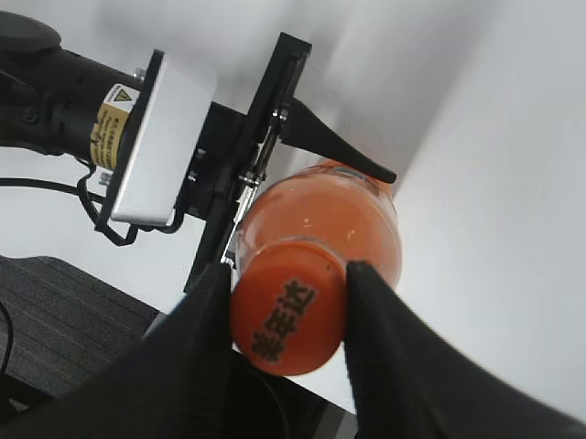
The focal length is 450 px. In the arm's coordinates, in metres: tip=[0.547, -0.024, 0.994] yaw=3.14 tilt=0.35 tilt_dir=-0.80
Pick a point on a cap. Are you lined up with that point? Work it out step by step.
Cap: at (285, 319)
Going straight down, the gripper lands at: (290, 298)
Gap right in the picture ≈ 0.003 m
Gap up in the picture ≈ 0.002 m
Picture right, in the arm's axes = (cos(yaw), sin(yaw)) = (cos(3.14), sin(3.14)) = (-1.000, 0.002)
Picture up, in the arm's axes = (-sin(yaw), cos(yaw)) = (-0.002, -1.000)
Move = gap right × picture right + gap up × picture up = 0.003 × (-1.000, 0.002) + 0.002 × (-0.002, -1.000) = (-0.003, -0.002) m
Goal = tip + move = (0.547, -0.024) + (-0.003, -0.002) = (0.544, -0.026) m
Length of the move = √((-0.003)² + (-0.002)²) = 0.004 m
Lined up (within 0.02 m)? 0.004 < 0.02, so yes
